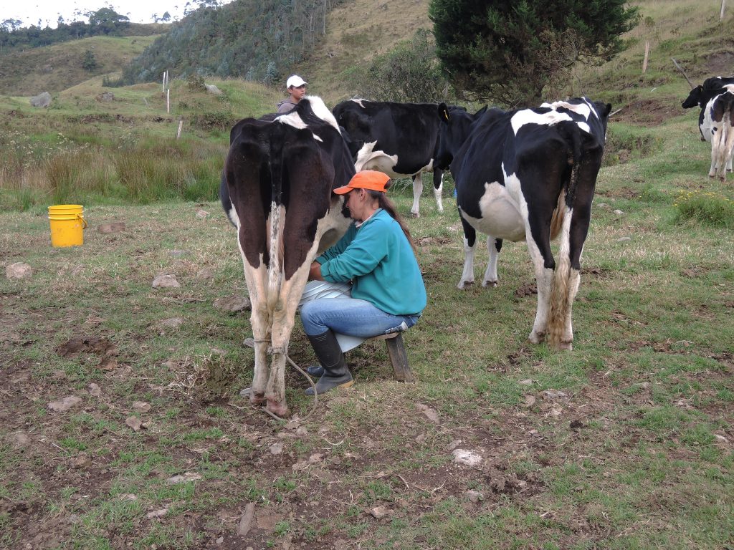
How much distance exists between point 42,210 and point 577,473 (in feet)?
36.1

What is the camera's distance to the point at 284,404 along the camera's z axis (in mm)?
4301

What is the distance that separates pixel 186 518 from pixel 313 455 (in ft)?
2.82

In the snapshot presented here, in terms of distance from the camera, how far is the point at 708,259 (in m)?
7.66

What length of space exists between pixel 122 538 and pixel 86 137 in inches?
880

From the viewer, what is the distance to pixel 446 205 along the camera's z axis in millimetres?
12781

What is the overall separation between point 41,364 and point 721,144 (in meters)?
13.1

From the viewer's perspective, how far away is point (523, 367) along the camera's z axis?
16.7ft

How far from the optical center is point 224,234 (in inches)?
380

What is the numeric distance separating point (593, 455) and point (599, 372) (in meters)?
1.34

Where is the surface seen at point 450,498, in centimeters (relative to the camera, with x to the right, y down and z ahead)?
(45, 121, 334)

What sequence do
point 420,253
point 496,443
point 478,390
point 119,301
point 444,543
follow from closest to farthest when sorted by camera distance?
point 444,543 → point 496,443 → point 478,390 → point 119,301 → point 420,253

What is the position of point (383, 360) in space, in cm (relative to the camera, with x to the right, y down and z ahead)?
(14, 74, 532)

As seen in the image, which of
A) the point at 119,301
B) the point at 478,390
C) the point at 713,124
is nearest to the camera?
the point at 478,390

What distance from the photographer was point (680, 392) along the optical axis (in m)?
4.43

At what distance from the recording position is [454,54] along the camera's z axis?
2022 cm

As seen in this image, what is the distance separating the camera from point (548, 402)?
4434 millimetres

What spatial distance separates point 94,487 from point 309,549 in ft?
4.37

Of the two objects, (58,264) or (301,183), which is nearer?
(301,183)

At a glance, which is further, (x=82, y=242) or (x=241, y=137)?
(x=82, y=242)

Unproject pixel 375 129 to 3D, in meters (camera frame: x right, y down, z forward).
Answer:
(0.16, -2.54, 10.79)

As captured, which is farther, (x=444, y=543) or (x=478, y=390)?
(x=478, y=390)

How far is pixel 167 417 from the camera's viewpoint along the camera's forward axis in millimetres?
4266
